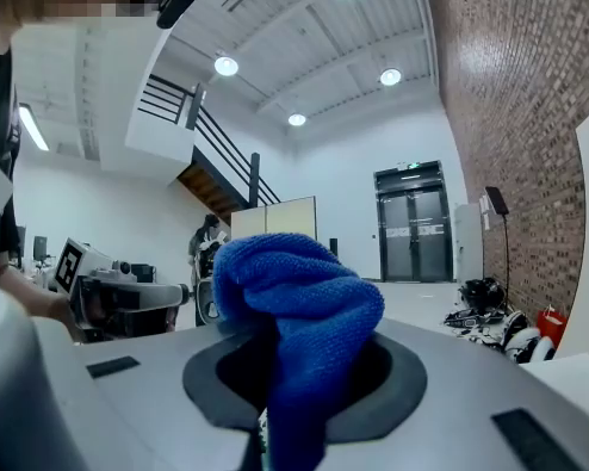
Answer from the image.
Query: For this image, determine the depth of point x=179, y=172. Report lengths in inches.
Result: Its depth is about 114.0in.
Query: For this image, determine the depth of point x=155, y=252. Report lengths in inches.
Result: Its depth is about 128.6in.
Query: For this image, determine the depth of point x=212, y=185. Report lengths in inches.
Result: Its depth is about 134.4in.
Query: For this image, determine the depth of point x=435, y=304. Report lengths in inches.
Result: Its depth is about 97.3in.
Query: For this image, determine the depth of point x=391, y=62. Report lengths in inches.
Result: Its depth is about 124.8in.
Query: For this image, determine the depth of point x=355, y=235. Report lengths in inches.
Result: Its depth is about 198.7in.
